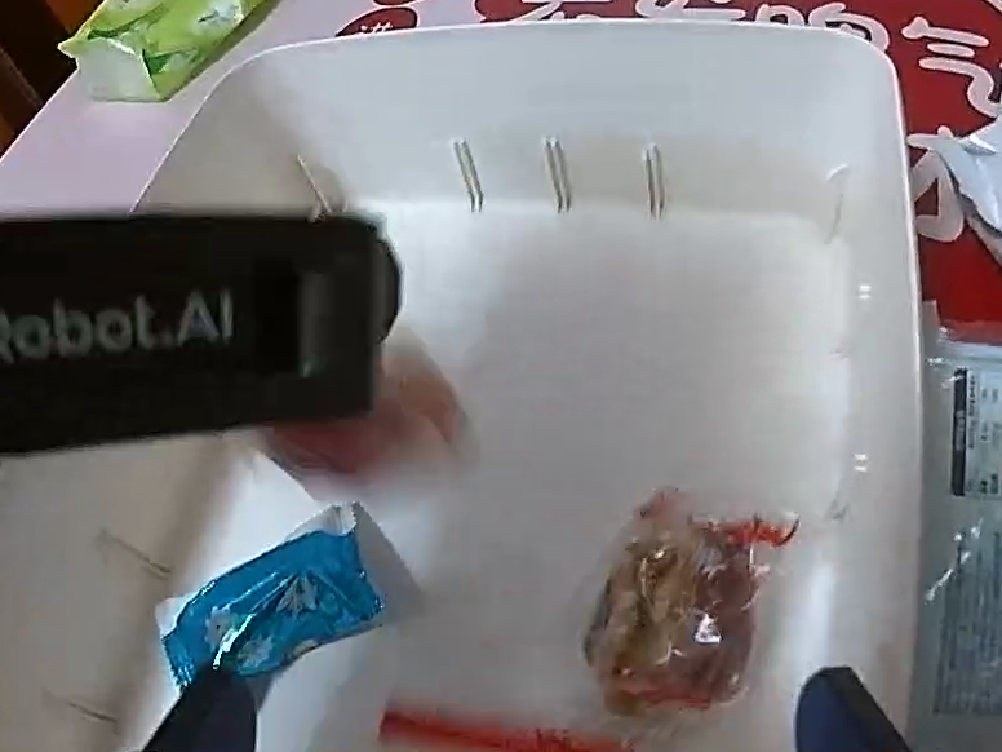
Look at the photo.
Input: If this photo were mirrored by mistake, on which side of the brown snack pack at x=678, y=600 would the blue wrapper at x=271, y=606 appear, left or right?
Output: right
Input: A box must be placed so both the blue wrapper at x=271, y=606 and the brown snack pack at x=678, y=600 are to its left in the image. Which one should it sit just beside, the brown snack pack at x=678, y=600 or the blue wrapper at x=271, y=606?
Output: the brown snack pack
